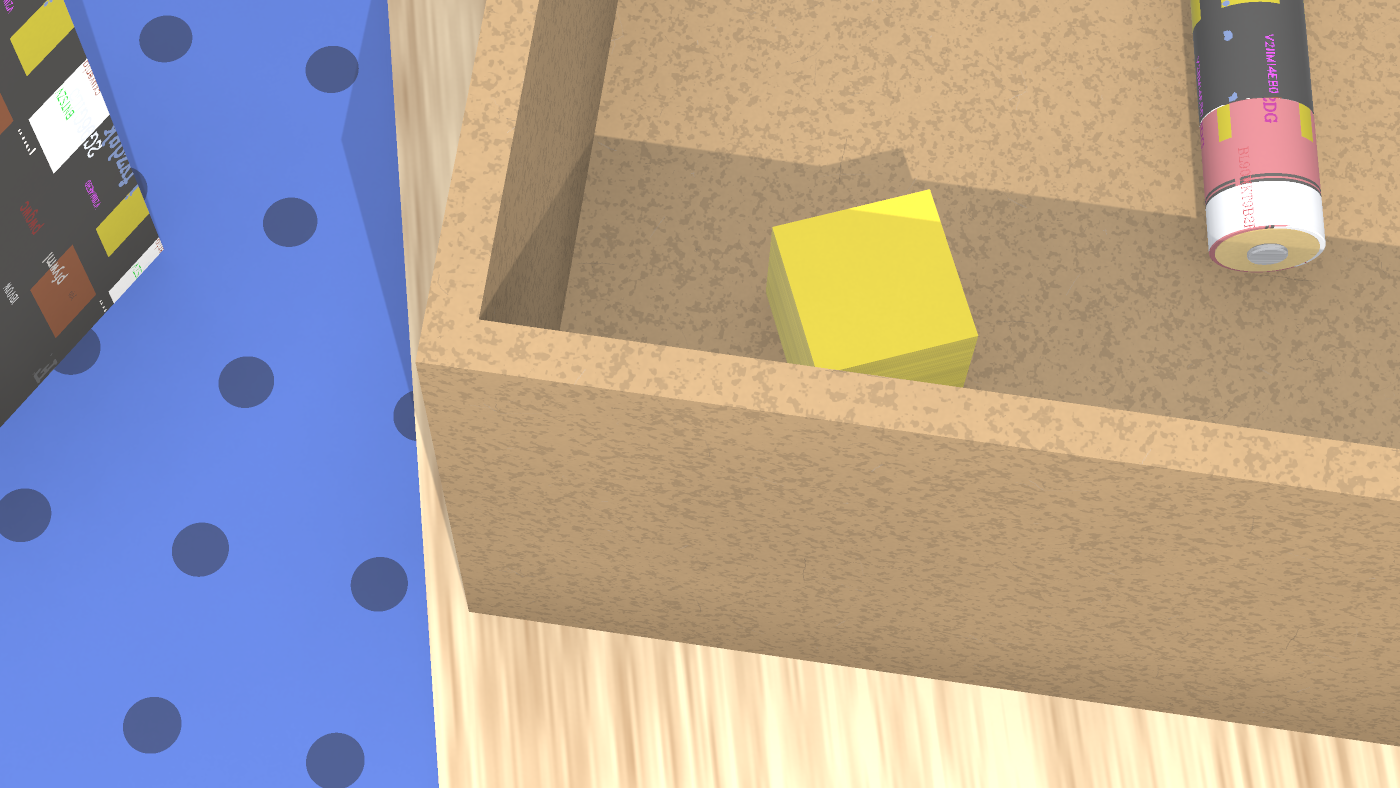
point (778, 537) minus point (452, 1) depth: -11 centimetres.
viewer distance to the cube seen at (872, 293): 48 centimetres.
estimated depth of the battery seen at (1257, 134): 50 centimetres.
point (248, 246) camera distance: 52 centimetres.
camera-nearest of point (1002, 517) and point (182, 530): Point (1002, 517).
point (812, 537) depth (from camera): 42 centimetres.
